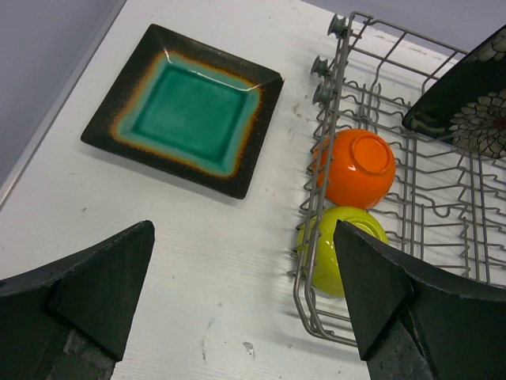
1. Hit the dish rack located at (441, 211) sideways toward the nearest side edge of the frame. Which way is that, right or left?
right
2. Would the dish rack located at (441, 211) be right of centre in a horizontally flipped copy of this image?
no
